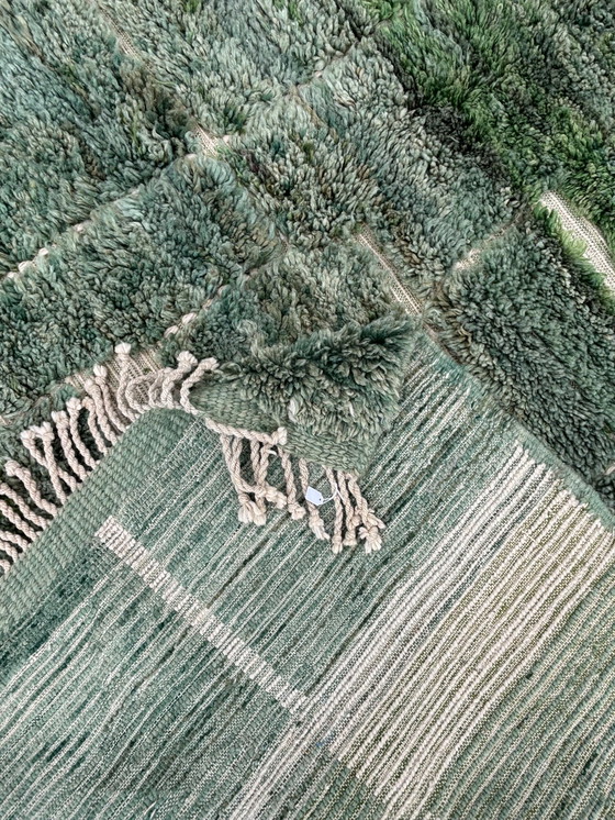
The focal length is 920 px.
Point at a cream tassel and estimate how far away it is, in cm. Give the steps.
Location: (310, 506)
Endpoints: (300, 458), (322, 540)
Size in the image = √((322 - 300)² + (540 - 458)²) = 85 px
True size ≈ 10.5 cm
Depth = focal length · true size / size in the image = 920 · 10.5 / 85 = 113.6 cm
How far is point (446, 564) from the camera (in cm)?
116.8
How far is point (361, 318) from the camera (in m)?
1.17
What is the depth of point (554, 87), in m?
1.20
